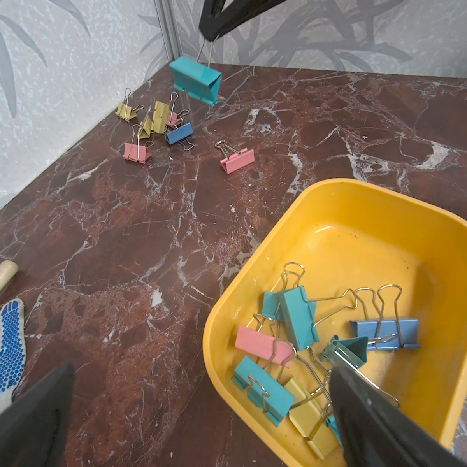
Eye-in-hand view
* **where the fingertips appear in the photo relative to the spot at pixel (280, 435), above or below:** above
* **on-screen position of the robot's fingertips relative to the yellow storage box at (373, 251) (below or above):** below
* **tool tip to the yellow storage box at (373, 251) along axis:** 19.5 centimeters
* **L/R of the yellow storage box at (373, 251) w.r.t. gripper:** right
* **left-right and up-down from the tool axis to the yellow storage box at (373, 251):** 19.9 centimeters right and 6.6 centimeters down
